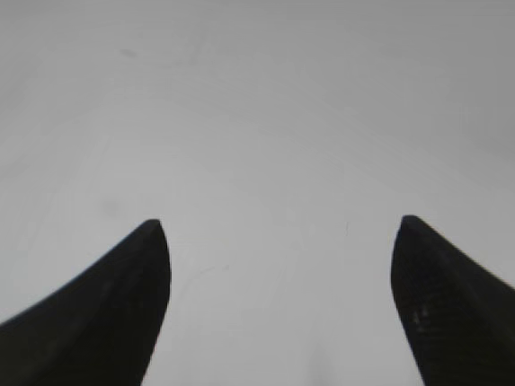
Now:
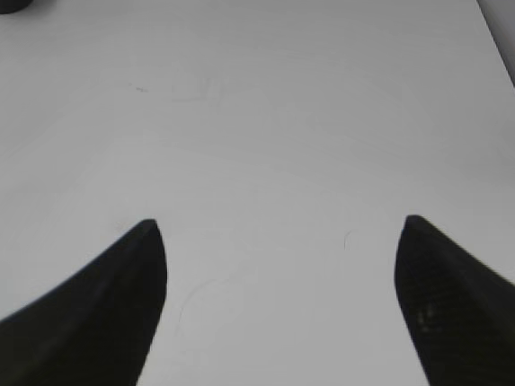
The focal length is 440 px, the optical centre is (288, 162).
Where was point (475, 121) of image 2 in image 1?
[492, 87]
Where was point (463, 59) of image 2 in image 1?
[483, 12]
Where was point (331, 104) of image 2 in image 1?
[335, 68]
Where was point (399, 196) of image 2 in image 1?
[406, 174]
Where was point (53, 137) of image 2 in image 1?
[33, 109]
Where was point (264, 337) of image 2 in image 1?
[263, 329]
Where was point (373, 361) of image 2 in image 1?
[373, 353]
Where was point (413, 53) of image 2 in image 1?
[428, 5]
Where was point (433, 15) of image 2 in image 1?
out of view
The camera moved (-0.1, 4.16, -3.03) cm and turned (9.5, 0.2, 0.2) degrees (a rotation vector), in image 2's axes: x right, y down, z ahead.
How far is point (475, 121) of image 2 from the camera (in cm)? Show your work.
In image 1: (492, 87)
Lens distortion: small
With the camera's turn undone = (492, 87) rotated by (-9.5, -0.2, -0.2) degrees = (487, 160)
Shift in y = 160 - 121 = 39 px
Pixels from centre = 160 - 162 = -2 px
Depth = (focal length · move down - pixels from centre · move ahead) / shift = (440 · 4.16 - (-2) · (-3.03)) / 39 = (1830.4 - 6.06) / 39 = 1824.34 / 39 = 46.8 cm
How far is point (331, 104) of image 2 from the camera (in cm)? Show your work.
In image 1: (335, 68)
Lens distortion: small
With the camera's turn undone = (335, 68) rotated by (-9.5, -0.2, -0.2) degrees = (332, 142)
Shift in y = 142 - 104 = 38 px
Pixels from centre = 142 - 162 = -20 px
Depth = (focal length · move down - pixels from centre · move ahead) / shift = (440 · 4.16 - (-20) · (-3.03)) / 38 = (1830.4 - 60.6) / 38 = 1769.8 / 38 = 46.6 cm
